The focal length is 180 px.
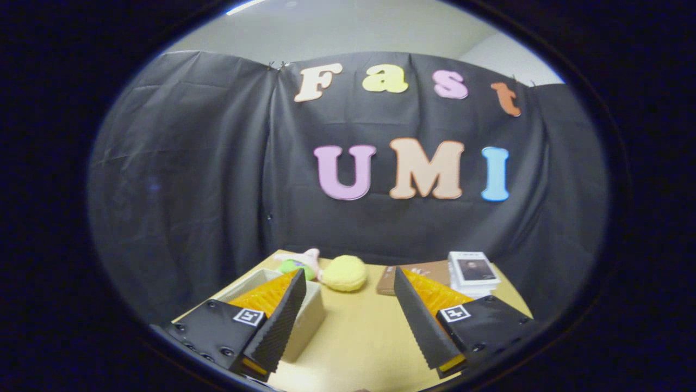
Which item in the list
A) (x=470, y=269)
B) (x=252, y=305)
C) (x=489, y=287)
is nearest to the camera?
(x=252, y=305)

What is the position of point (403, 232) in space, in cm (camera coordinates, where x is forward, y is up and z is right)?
(85.3, -16.7, 25.3)

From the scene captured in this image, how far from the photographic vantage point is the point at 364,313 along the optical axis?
45.9cm

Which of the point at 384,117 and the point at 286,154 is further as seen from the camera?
the point at 286,154

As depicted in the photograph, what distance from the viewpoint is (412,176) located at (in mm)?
803

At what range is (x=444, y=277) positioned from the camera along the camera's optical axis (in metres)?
0.49

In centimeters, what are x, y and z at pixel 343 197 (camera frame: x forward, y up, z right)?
(91.1, 3.2, -4.3)

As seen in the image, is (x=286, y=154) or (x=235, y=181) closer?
(x=235, y=181)

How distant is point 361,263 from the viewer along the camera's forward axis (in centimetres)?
61.9

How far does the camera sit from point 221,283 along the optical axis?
0.67 metres

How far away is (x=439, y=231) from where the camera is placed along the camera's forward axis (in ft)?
2.62

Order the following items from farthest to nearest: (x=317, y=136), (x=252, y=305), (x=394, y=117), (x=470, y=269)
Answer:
(x=317, y=136), (x=394, y=117), (x=470, y=269), (x=252, y=305)

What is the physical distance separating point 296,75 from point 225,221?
118.2 centimetres

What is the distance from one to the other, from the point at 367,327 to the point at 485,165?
0.93 m

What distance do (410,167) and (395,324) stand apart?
2.424ft

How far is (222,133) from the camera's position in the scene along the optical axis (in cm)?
69.9

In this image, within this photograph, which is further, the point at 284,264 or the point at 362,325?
the point at 284,264

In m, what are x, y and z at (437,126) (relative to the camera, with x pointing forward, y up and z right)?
(0.733, 0.434, 0.420)

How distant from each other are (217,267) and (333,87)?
1322mm

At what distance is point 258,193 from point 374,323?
927mm

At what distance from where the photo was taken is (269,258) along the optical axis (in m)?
0.75

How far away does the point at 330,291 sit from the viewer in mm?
564

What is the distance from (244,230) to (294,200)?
0.35m
